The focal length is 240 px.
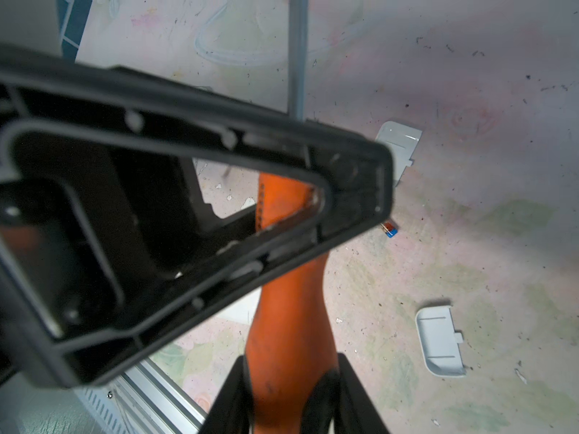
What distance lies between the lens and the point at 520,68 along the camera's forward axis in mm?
223

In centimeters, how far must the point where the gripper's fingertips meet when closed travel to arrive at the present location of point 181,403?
32.3

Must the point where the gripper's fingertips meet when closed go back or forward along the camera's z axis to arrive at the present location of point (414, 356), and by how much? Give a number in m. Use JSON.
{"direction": "forward", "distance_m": 0.134}

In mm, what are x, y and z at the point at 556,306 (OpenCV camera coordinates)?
(215, 67, 195)

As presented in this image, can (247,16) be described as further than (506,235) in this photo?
Yes

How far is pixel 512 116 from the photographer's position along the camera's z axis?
0.723ft

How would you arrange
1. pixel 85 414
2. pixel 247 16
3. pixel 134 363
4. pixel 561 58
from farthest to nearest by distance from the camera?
pixel 85 414, pixel 247 16, pixel 561 58, pixel 134 363

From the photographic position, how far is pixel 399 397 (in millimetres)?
227

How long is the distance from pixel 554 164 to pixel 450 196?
0.254 ft

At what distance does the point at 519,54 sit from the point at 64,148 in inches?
12.88

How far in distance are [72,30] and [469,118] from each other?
726mm

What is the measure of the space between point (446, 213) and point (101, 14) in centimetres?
65.1

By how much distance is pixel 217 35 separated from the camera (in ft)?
1.173

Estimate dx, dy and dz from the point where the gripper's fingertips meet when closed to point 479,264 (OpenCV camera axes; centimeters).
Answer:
(17.0, -1.5, 12.4)

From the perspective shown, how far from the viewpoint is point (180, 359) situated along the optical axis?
325 mm

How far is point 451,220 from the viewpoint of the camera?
0.228 metres

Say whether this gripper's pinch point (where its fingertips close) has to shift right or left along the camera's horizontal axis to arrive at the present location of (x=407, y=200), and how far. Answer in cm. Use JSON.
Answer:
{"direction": "right", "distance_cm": 11.8}

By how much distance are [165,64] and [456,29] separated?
1.272 ft

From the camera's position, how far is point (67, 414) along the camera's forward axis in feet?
1.309

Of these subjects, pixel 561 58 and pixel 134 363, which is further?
pixel 561 58

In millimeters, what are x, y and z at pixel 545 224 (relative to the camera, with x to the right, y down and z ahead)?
(212, 5, 203)

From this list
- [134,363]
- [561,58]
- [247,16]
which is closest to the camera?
[134,363]

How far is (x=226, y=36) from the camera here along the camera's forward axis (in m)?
0.351

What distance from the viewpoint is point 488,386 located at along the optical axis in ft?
0.670

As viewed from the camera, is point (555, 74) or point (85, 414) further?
point (85, 414)

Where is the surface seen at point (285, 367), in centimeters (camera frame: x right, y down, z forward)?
(-0.1, 3.9, 6.6)

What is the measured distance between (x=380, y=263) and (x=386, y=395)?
0.119 metres
